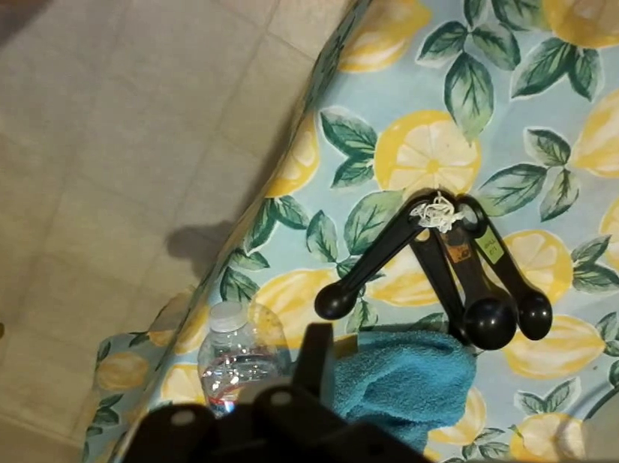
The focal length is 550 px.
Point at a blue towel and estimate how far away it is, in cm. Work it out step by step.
Location: (402, 380)
Endpoints: (348, 357), (464, 406)
Size in pixels = sqrt((464 - 348)^2 + (406 - 357)^2) = 126 px
Physical size: about 10.7 cm
Depth = focal length * physical size / size in pixels = 550 * 10.7 / 126 = 46.7 cm
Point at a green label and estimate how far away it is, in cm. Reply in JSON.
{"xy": [488, 244], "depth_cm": 40.7}
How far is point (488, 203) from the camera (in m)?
0.402
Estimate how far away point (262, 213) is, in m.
0.410
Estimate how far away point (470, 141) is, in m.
0.375
